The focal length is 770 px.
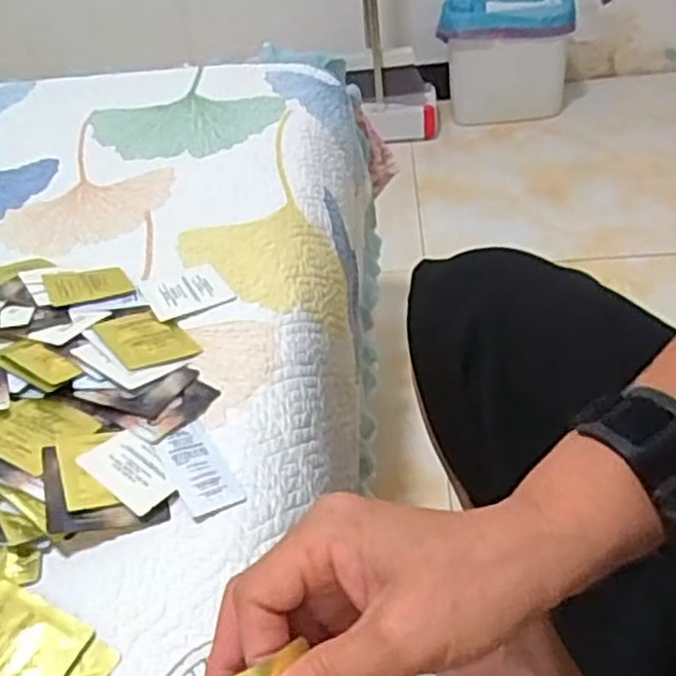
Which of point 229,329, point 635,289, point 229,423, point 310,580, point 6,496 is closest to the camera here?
point 310,580

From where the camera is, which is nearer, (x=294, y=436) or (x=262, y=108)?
(x=294, y=436)

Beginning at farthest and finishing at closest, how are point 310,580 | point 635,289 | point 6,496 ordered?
point 635,289 > point 6,496 > point 310,580

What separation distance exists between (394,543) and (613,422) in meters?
0.107

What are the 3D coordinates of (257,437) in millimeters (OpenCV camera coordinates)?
(-52, 63, 505)

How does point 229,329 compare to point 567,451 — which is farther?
point 229,329

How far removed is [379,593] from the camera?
0.288 meters

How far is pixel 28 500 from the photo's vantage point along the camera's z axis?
448 mm

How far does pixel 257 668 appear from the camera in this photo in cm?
29.7

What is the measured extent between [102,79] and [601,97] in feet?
4.239

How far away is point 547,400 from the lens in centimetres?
68.0

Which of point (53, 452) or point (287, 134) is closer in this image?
point (53, 452)

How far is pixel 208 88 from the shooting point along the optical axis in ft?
2.983

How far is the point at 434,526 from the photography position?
0.960 feet

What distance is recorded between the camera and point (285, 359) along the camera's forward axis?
0.567 metres

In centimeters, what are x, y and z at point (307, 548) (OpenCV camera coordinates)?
(-1.2, 7.8, 29.8)

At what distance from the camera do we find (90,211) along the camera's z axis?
0.738 metres

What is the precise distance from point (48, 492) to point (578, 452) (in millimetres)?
297

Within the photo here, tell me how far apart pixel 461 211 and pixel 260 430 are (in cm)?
111.2

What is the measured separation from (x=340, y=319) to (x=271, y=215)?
11.3 cm

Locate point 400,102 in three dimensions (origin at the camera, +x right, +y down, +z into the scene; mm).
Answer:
(141, -537, 1726)

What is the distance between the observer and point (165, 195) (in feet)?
2.431

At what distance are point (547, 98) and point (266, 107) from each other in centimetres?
109.9
